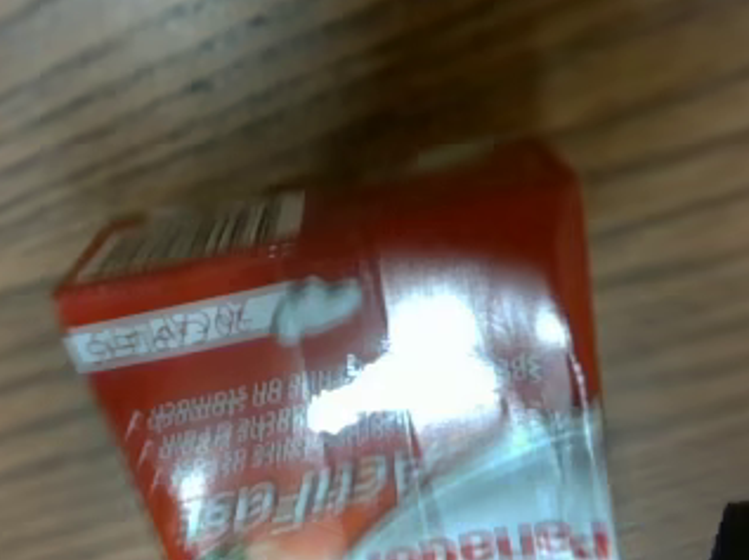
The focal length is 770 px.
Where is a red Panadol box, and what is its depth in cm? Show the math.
Position in the image: (329, 341)
Endpoints: (126, 457), (598, 400)
Apparent size = √((598 − 126)² + (457 − 400)²) = 475 px
Actual size ≈ 6.6 cm
Depth = focal length × actual size / apparent size = 770 × 6.6 / 475 = 10.7 cm
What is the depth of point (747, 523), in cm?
8.6
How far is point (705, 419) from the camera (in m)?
0.14
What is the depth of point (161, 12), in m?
0.11
